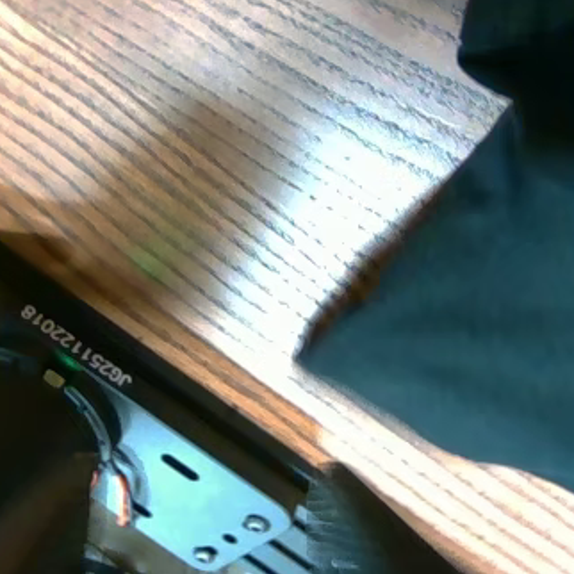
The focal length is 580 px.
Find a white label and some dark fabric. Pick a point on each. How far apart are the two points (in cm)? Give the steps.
White label: at (56, 332), depth ≈ 20.0 cm
Dark fabric: at (558, 337), depth ≈ 16.1 cm
Difference in the image plane ≈ 15.1 cm
Depth difference = 20.0 - 16.1 = 3.9 cm
Distance = √(difference in the image plane² + depth difference²) = √(15.1² + 3.9²) = 15.6 cm
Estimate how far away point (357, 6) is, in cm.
13.4
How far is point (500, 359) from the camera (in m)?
0.17
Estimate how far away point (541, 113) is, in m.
0.13
